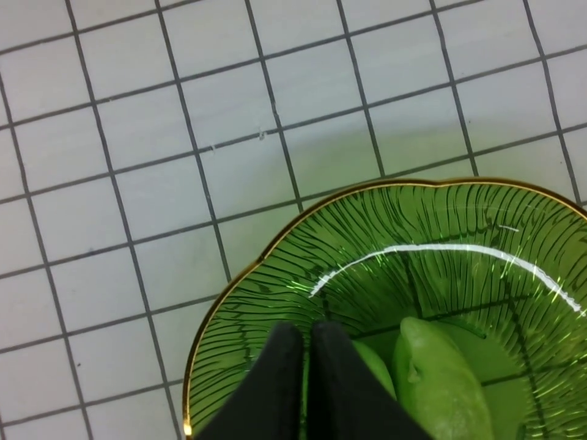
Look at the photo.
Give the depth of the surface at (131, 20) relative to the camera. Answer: 30.8 cm.
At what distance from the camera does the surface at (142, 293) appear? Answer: 30.3 cm.
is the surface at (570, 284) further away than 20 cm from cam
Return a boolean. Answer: True
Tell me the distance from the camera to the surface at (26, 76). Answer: 30.8 cm.
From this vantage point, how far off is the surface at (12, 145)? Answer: 30.7 cm.
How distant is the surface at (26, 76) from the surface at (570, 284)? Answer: 31.1 cm.
